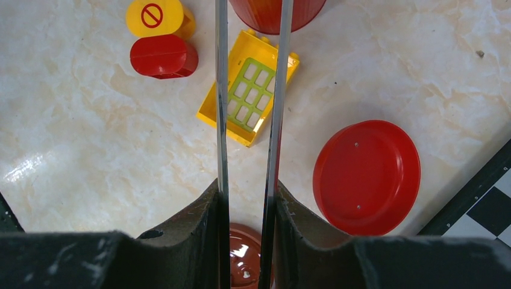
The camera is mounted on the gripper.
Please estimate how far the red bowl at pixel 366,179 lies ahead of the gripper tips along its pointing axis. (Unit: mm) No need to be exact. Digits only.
67
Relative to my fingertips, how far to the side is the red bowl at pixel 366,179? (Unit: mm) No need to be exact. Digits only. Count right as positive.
119
